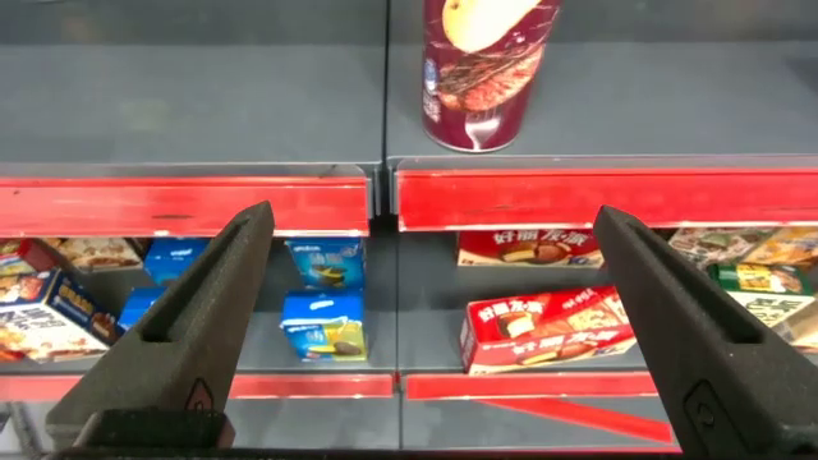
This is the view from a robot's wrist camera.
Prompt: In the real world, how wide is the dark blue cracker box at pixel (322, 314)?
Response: approximately 92 mm

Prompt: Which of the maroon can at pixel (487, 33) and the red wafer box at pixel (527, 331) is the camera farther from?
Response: the red wafer box

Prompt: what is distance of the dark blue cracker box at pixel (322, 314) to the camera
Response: approximately 478 mm

